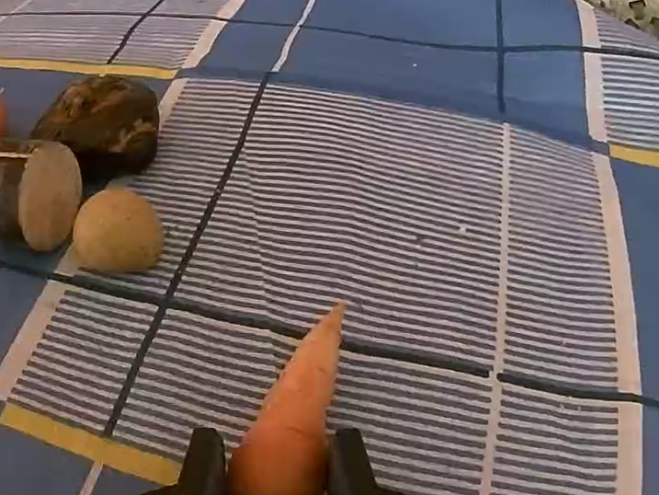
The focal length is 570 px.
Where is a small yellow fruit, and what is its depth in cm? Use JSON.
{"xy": [115, 231], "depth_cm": 15.7}
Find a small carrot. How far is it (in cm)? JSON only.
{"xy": [278, 464], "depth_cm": 11.5}
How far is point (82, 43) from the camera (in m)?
0.249
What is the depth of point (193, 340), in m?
0.155
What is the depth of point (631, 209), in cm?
17.3
